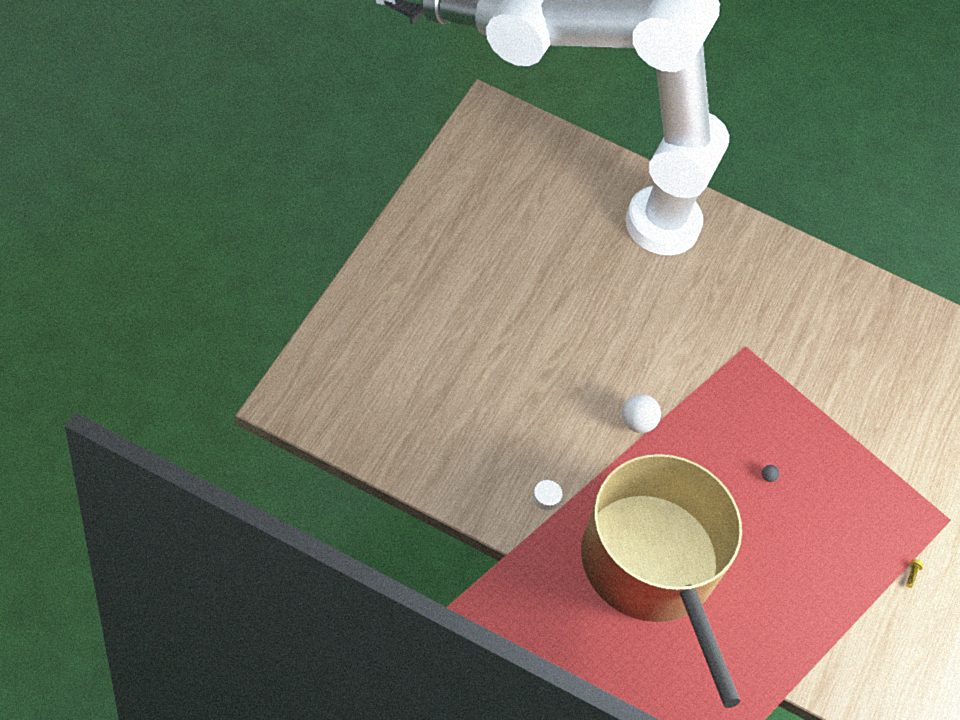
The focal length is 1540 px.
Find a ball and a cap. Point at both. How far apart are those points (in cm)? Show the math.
Ball: at (641, 413), depth: about 220.6 cm
Cap: at (547, 495), depth: about 215.6 cm
Gap across the image: about 17.8 cm
Depth gap = 220.6 - 215.6 = 5.0 cm
Straight-line distance = sqrt(gap across the image^2 + depth gap^2) = sqrt(17.8^2 + 5.0^2) = 18.5 cm
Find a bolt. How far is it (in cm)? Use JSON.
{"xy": [914, 571], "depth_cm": 217.0}
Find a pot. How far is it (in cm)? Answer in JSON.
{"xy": [664, 546], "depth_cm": 215.0}
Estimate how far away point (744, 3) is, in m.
3.811
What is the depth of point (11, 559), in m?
2.768
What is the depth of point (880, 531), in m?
2.214
